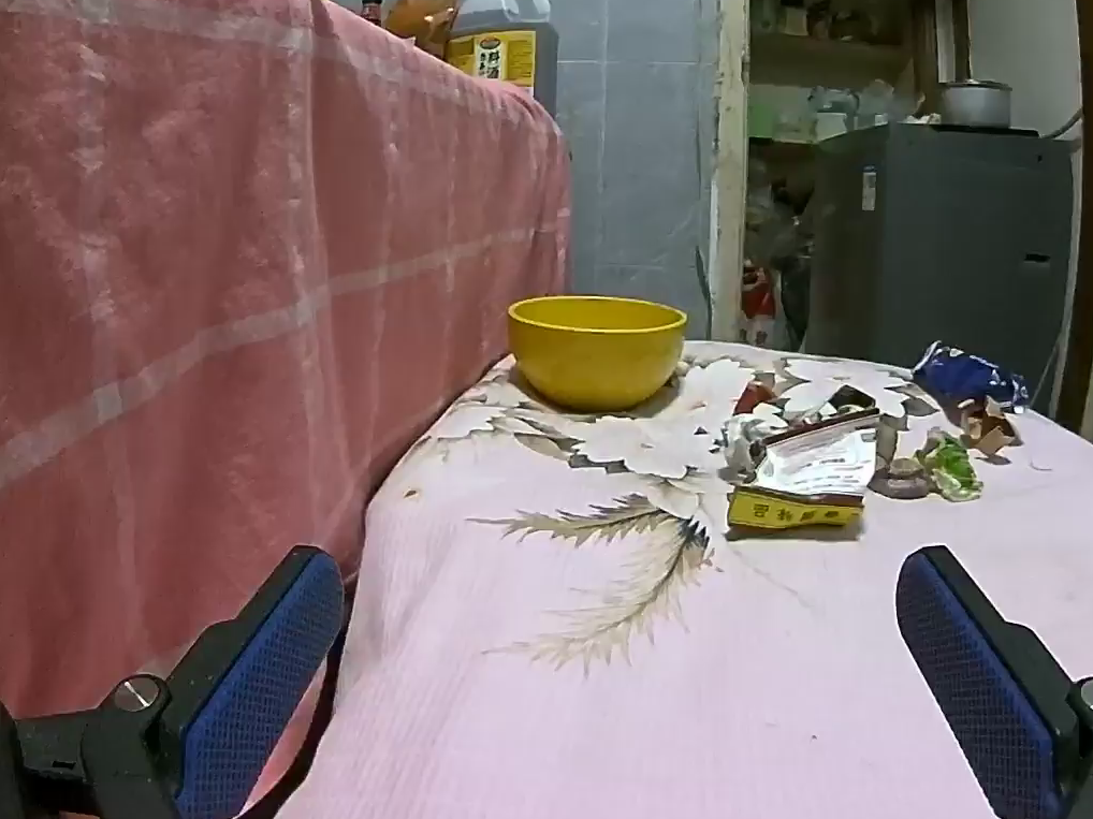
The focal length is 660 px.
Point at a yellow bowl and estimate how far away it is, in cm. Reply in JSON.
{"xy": [597, 348], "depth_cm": 45.2}
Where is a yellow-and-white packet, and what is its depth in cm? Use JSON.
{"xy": [806, 483], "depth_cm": 28.2}
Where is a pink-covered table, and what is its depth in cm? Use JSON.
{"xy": [609, 768], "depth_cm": 16.5}
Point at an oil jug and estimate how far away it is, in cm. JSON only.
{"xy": [508, 32], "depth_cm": 72.8}
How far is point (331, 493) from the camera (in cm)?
28.0
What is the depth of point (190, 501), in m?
0.185
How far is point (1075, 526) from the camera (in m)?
0.282
